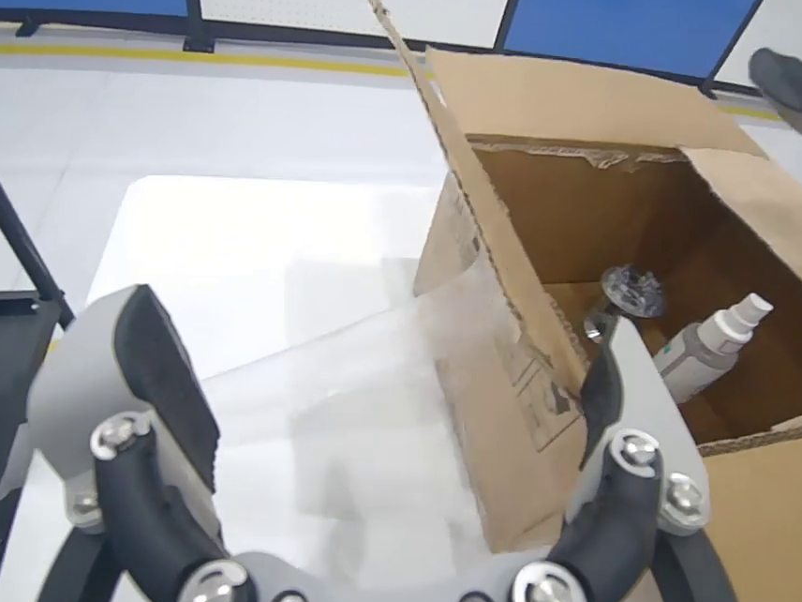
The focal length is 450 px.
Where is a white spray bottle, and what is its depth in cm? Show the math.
Position in the image: (710, 341)
Opposite edges: (700, 322), (732, 367)
Size in pixels = √((732 - 700)² + (367 - 322)²) = 55 px
Physical size ≈ 3.6 cm
Depth = focal length · physical size / size in pixels = 450 · 3.6 / 55 = 29.5 cm
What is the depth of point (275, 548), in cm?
27.2
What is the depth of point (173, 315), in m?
0.368
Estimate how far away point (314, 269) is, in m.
0.426
